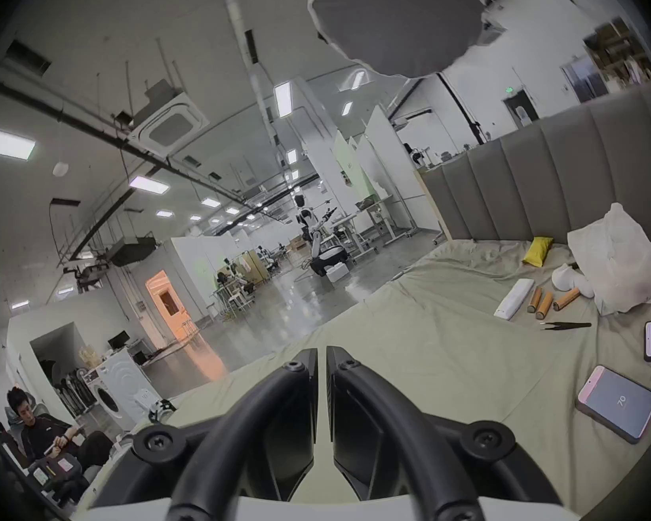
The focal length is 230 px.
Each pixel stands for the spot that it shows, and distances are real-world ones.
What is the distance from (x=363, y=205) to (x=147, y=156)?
4.058 meters

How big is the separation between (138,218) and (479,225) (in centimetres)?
828.8

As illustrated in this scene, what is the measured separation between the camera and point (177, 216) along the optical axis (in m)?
6.595

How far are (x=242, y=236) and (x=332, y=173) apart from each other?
11.940 ft

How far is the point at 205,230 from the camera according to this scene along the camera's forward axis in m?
7.087

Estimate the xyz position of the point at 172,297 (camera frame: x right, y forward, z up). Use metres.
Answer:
(-4.889, 6.083, -1.232)

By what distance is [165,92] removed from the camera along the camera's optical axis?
1977mm

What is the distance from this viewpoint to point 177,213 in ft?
21.598

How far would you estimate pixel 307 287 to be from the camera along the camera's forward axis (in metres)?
3.991

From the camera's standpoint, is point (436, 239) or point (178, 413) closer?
point (178, 413)

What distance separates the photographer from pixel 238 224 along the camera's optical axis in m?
7.140

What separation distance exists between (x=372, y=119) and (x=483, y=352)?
292.5cm

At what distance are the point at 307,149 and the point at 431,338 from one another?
610.2 cm

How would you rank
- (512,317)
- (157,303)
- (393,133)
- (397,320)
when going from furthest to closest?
(157,303), (393,133), (397,320), (512,317)

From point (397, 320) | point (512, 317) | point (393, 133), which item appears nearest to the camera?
point (512, 317)

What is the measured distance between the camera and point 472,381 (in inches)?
12.76

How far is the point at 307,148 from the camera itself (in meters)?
5.626

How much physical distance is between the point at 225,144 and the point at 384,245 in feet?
18.960

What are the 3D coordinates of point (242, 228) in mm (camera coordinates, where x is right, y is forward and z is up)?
(-2782, 7165, 1062)

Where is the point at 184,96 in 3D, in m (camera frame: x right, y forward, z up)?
(-1.837, 2.009, 2.103)

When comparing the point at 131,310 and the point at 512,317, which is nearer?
the point at 512,317

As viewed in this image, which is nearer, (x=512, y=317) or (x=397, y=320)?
(x=512, y=317)

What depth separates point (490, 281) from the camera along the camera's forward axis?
1.774 feet
